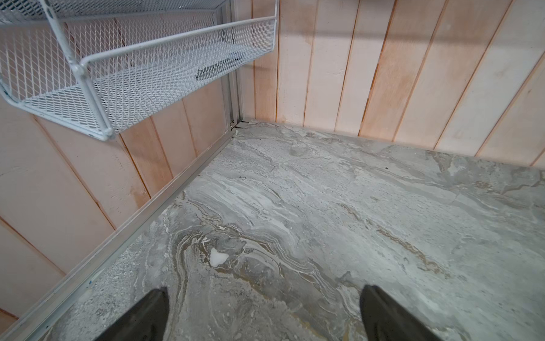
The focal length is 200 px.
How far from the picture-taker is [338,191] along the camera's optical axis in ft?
0.959

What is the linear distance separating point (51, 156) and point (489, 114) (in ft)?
1.965

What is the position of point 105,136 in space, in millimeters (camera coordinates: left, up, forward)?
(111, 21, 132)

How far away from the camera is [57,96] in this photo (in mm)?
178

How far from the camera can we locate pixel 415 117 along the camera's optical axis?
378 millimetres

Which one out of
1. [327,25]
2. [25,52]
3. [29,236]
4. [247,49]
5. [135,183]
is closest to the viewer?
[25,52]

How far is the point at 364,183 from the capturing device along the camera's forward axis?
30.6cm

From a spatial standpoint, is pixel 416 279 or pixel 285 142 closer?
pixel 416 279

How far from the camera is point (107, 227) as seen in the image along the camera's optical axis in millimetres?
260

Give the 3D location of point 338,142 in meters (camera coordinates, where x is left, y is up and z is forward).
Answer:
(-0.124, 0.050, 0.397)

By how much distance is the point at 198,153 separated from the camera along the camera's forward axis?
0.370m

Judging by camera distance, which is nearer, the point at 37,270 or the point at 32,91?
the point at 32,91

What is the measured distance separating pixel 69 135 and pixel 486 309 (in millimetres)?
431

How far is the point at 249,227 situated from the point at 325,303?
10.9cm

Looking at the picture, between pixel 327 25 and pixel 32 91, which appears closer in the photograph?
pixel 32 91

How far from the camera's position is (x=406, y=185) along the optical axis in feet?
0.989

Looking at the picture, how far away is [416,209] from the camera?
266 mm

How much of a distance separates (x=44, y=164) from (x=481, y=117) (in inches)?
23.54

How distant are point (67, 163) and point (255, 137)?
0.281 m

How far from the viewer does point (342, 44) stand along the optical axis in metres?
0.363

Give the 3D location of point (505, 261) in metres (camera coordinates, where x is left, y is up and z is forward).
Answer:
(-0.237, -0.087, 0.214)

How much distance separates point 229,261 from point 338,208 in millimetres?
148

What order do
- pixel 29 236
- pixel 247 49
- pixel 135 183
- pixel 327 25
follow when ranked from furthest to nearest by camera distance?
pixel 327 25
pixel 247 49
pixel 135 183
pixel 29 236
